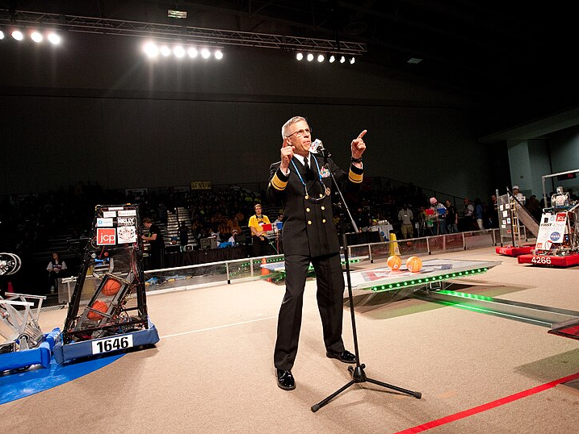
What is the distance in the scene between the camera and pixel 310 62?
54.6 ft

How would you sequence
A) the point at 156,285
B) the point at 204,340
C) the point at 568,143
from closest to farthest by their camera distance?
the point at 204,340
the point at 156,285
the point at 568,143

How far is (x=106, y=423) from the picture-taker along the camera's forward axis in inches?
85.7

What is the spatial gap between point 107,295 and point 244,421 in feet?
7.76

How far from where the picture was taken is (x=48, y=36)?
1013 cm

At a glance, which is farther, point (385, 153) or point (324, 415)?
point (385, 153)

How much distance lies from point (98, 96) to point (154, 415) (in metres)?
15.8

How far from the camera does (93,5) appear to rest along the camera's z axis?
42.1 feet

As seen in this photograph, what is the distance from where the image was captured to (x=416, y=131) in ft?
66.1

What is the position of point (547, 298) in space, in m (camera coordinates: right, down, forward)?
(2.87, 0.91, 4.16)

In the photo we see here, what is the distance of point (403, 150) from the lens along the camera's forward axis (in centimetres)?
1994

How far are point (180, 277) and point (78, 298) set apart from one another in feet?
15.8

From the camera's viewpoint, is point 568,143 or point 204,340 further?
point 568,143

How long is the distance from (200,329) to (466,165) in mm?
19897

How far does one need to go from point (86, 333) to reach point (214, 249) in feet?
20.5

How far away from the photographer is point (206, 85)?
51.5 feet

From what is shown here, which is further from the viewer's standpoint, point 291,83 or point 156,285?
point 291,83

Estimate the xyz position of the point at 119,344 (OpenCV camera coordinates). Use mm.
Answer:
(-1591, 1201, 3557)

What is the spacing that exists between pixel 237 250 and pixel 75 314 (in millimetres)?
6450

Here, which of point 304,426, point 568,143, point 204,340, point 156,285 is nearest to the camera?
point 304,426

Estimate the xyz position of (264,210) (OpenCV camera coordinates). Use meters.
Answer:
(-1.18, -0.29, 17.81)

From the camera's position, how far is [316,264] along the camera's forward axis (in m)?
2.64

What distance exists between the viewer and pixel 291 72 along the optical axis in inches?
654
